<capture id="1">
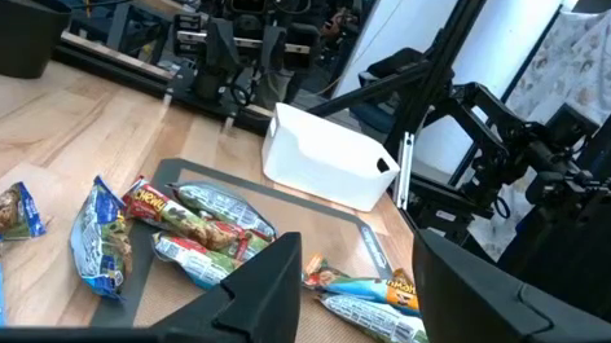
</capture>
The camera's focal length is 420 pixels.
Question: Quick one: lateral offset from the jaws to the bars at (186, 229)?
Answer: left: 0.130 m

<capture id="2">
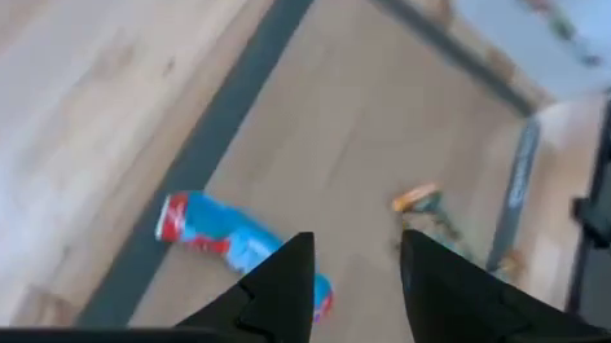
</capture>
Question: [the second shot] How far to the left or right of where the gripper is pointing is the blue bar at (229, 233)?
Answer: left: 0.069 m

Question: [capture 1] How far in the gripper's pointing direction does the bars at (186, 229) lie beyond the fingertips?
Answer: 0.230 m

